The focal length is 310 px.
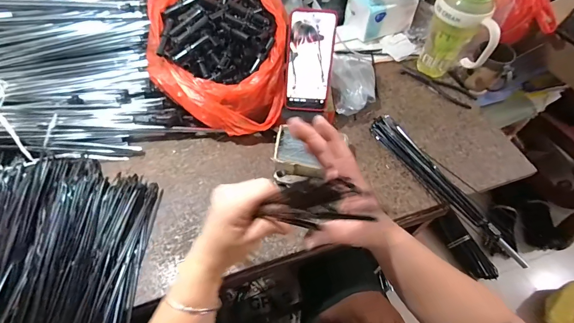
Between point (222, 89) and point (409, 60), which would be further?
point (409, 60)

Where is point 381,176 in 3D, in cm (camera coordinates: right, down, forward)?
(17.8, 2.9, 57.8)

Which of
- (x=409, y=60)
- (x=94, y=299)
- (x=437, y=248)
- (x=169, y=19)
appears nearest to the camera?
(x=94, y=299)

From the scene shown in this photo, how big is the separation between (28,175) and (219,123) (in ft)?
0.969

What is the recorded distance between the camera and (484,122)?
661mm

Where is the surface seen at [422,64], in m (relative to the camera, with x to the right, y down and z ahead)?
(0.325, -0.229, 0.746)

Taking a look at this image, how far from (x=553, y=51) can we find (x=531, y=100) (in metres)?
0.139

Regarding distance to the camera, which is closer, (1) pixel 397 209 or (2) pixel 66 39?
(1) pixel 397 209

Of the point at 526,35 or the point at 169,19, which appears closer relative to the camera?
the point at 169,19

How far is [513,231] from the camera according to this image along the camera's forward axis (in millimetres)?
1352

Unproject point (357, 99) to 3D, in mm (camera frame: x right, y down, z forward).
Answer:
(138, -120, 611)

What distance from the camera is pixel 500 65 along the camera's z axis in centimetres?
72.1

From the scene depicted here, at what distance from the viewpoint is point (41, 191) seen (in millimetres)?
465

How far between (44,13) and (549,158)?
67.41 inches

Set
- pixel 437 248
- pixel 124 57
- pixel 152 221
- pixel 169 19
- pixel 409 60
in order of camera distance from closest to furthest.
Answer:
pixel 152 221, pixel 169 19, pixel 124 57, pixel 409 60, pixel 437 248

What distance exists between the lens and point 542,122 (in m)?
1.257

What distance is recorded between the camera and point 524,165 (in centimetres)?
60.9

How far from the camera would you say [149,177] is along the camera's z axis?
0.546 metres

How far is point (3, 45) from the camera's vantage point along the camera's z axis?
22.71 inches

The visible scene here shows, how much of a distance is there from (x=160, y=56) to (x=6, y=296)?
1.359 feet

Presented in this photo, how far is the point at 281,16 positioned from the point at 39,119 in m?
0.459

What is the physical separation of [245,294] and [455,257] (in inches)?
34.30

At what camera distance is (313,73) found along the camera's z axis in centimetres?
55.0
